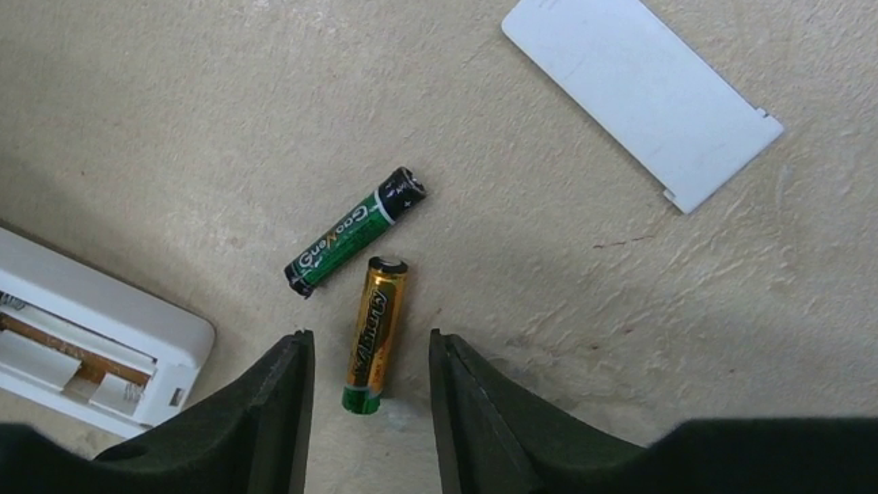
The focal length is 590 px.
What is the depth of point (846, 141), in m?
0.125
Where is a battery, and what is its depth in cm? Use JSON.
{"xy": [379, 316], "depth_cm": 15.0}
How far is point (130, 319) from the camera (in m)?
0.157
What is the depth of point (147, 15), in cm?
15.8
